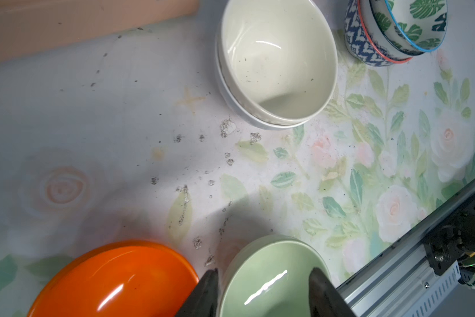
Sideways distance, fingertips to the pale green bowl at (270,268)? Measure in m. Answer in a sentence.
Answer:
The sideways correction needed to align the end effector with the pale green bowl at (270,268) is 0.006 metres right.
how far should the hand go to the side and up or down to be in front of the peach plastic file organiser at (50,12)
Measure in m. Answer in a sentence.
Answer:
The in-plane displacement between the gripper axis and the peach plastic file organiser at (50,12) amounts to 0.157 metres left and 0.114 metres up.
How much should the hand move up or down, in its own frame, to line up with the pale green bowl at (270,268)? Measure in m. Answer in a sentence.
Answer:
The up/down move of the end effector in its own frame that lines it up with the pale green bowl at (270,268) is 0.108 metres down.
What two moves in the plane perpendicular to the gripper's axis would put the TCP in line with the orange bowl at (132,280)? Measure in m. Answer in a sentence.
Answer:
The in-plane displacement between the gripper axis and the orange bowl at (132,280) amounts to 0.120 metres left and 0.084 metres down.
To get my fingers lined up with the round cream ceramic bowl at (278,49), which way and how far do I move sideways? Measure in m. Answer in a sentence.
Answer:
Laterally, the round cream ceramic bowl at (278,49) lies away from the gripper tips by 0.014 metres right.
Is the round cream ceramic bowl at (278,49) higher or lower than the gripper's aim point in the wrist camera, and by what distance? Measure in m. Answer in a sentence.
Answer:
On the wrist cam picture, the round cream ceramic bowl at (278,49) is away from where the fingers aim, vertically, by 0.092 metres up.
